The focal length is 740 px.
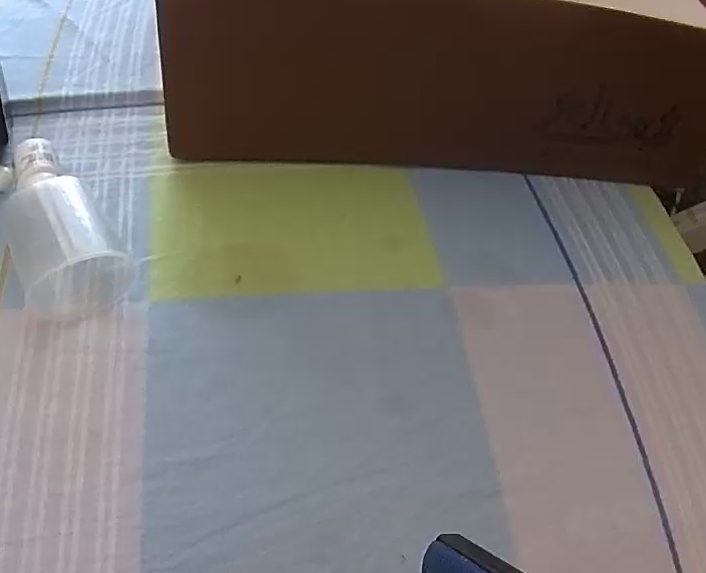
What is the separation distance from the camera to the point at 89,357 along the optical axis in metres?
0.326

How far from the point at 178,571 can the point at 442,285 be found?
19.7cm

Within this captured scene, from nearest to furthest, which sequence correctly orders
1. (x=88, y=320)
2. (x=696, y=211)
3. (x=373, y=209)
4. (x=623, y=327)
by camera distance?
1. (x=88, y=320)
2. (x=623, y=327)
3. (x=373, y=209)
4. (x=696, y=211)

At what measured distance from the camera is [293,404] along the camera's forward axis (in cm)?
32.3

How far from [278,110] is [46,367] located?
7.49 inches

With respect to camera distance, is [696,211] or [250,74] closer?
[250,74]

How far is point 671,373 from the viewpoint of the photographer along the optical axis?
0.365 m

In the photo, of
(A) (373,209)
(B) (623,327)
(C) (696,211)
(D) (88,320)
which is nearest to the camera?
(D) (88,320)

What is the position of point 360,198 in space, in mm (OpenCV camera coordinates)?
(5, -50, 427)

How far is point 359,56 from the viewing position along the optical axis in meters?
0.388

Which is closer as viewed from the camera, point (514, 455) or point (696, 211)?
point (514, 455)

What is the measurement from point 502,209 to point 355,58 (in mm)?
122

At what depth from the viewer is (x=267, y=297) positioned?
1.200 feet

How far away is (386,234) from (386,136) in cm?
6.3

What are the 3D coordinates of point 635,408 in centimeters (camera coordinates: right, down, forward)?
(14.0, 5.5, 34.7)

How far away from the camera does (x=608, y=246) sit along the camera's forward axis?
426mm

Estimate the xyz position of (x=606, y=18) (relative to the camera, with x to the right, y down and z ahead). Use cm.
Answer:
(14.3, -14.5, 37.7)

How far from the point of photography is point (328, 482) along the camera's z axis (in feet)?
0.981

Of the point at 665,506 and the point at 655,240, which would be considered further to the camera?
the point at 655,240

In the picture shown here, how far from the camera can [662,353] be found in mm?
374

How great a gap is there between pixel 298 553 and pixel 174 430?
0.076 metres

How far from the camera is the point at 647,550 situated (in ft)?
0.967

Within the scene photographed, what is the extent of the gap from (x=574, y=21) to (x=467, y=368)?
195mm
